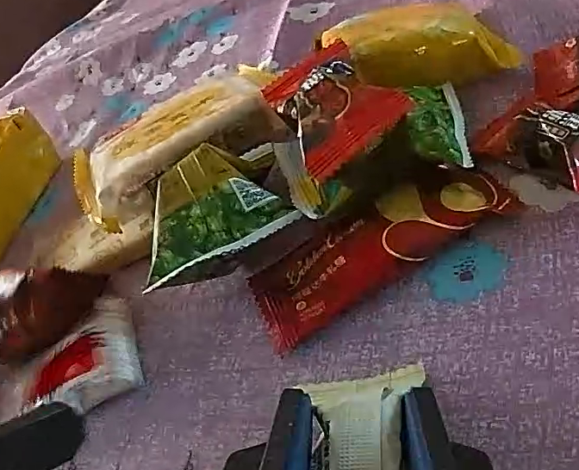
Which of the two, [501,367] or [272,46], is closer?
[501,367]

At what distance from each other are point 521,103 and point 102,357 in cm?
17.0

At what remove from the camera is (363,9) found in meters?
0.273

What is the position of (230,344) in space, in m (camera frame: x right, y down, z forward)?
(-0.019, 0.034, 0.163)

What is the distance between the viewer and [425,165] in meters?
0.161

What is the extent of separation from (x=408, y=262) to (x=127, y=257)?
4.64 inches

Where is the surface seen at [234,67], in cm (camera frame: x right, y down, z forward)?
(-3.2, -9.5, 29.1)

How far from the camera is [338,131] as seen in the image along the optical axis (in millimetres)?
160

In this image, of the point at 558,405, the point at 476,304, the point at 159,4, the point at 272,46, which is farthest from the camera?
the point at 159,4

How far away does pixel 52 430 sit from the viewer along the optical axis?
0.127m

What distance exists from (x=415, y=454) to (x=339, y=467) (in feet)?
0.073

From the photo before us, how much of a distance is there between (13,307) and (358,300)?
0.421 feet

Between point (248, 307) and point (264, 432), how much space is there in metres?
0.045

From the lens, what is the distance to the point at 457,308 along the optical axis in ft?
0.449

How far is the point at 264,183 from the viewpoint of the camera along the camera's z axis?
0.584 ft

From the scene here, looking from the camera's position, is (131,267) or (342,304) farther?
(131,267)

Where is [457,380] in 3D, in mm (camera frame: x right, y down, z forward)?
(41, 36, 124)

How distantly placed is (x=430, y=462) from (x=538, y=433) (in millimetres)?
38

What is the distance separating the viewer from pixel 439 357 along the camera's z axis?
130 millimetres

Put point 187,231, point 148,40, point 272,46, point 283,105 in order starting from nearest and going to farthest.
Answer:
point 187,231 < point 283,105 < point 272,46 < point 148,40

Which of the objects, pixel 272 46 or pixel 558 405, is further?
pixel 272 46

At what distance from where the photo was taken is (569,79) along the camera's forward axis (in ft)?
0.543

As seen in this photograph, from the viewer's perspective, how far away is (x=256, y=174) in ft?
0.595
